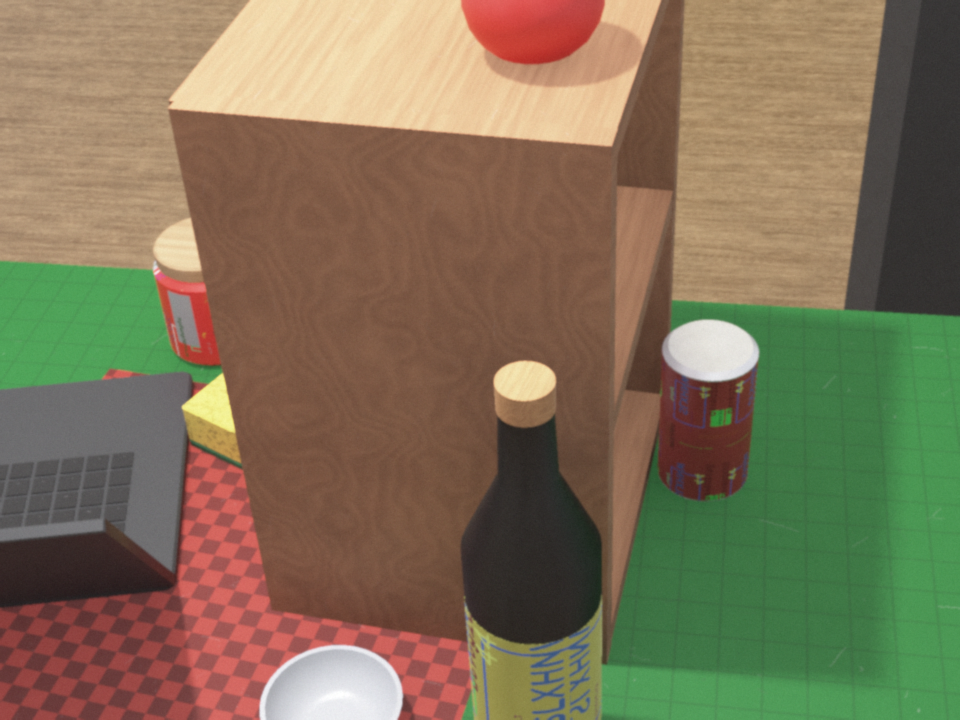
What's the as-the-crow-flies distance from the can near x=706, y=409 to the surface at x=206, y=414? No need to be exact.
15 inches
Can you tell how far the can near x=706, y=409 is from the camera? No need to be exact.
40 inches
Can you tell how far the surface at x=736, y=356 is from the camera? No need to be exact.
39 inches
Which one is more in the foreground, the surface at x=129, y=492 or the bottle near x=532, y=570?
The bottle near x=532, y=570
